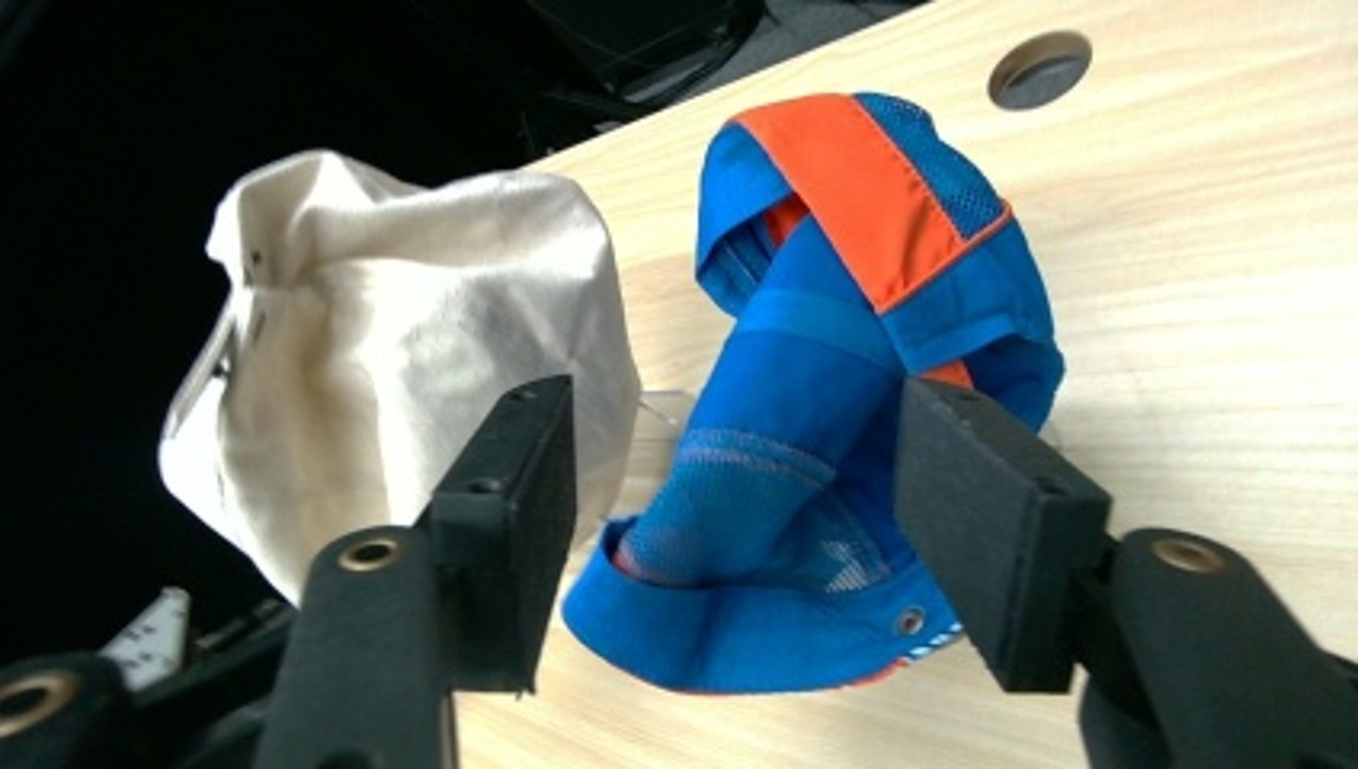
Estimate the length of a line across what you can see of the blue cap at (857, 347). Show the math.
Physical size ≈ 18.5 cm
Opposite edges: (747, 694), (931, 117)
Size in pixels = sqrt((931 - 747)^2 + (694 - 117)^2) = 606 px
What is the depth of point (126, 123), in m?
1.06
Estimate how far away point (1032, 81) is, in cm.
36.7
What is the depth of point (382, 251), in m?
0.26
